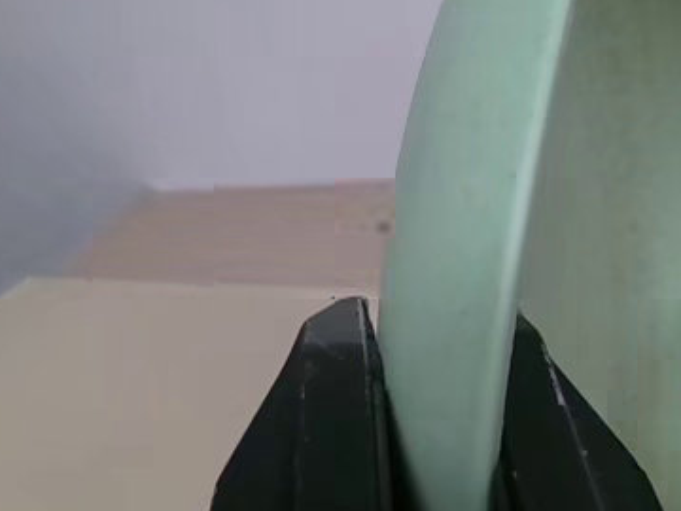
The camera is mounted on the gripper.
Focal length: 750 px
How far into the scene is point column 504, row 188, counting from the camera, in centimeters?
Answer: Approximately 6.2 cm.
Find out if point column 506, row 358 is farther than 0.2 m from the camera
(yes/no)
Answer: no
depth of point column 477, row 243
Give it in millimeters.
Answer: Depth: 63 mm.
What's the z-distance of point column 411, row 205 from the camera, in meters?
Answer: It's roughly 0.070 m from the lens.
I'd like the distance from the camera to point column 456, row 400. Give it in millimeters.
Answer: Looks like 63 mm.
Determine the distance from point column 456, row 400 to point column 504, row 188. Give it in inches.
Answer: The distance is about 0.7 in.
